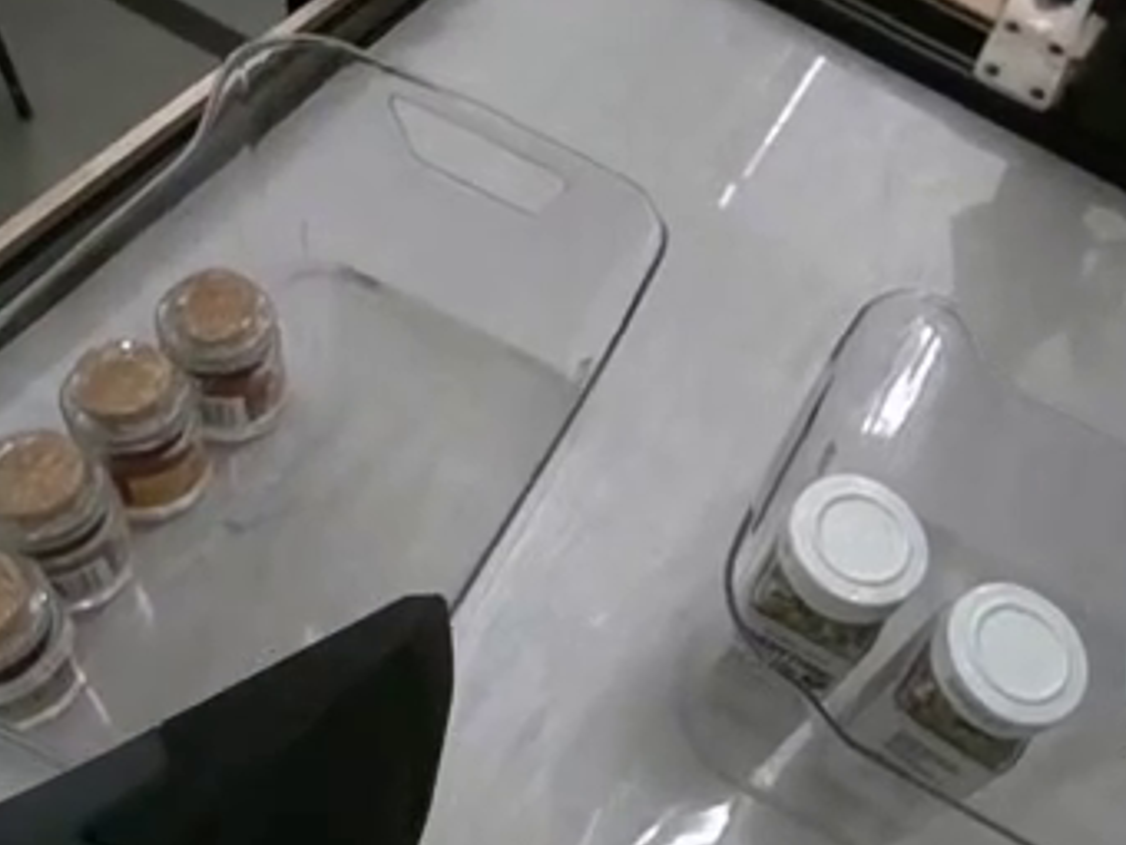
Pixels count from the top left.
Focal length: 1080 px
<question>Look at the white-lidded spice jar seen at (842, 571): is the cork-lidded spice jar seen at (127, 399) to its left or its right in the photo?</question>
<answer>Left</answer>
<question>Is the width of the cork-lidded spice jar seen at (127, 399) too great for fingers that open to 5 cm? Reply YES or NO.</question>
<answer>NO</answer>
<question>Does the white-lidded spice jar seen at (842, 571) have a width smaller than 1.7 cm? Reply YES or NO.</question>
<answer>NO</answer>
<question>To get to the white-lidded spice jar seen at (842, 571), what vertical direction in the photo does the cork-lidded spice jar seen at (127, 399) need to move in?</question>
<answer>Down</answer>
